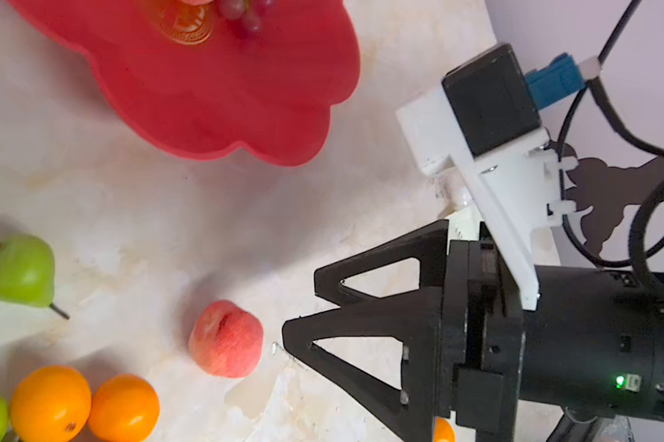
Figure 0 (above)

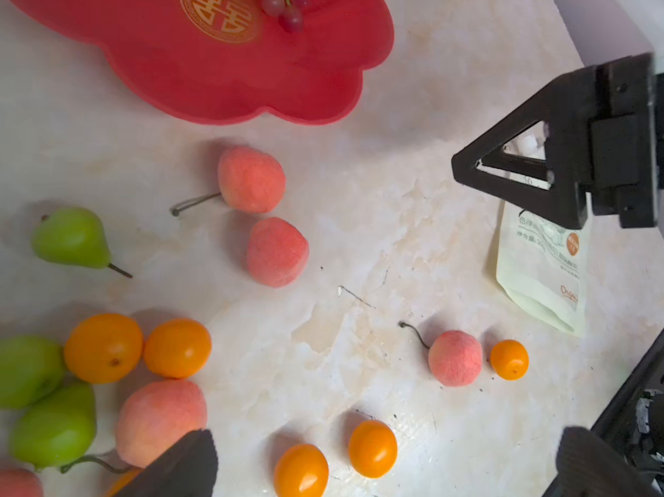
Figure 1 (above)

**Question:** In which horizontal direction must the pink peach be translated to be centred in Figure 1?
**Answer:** left

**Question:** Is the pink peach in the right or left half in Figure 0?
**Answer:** left

